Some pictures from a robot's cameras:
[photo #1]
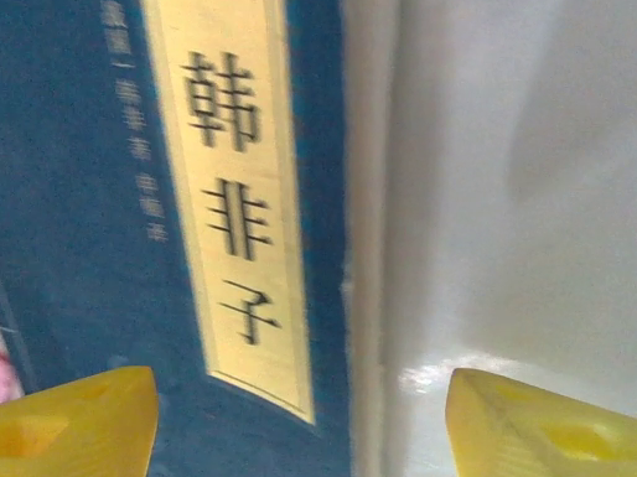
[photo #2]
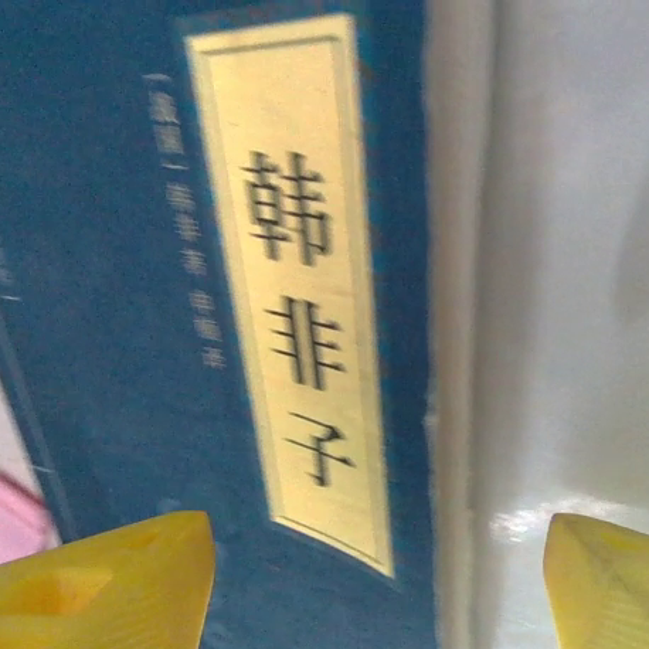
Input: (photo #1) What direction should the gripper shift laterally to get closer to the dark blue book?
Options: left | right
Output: left
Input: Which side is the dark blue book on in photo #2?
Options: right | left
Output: left
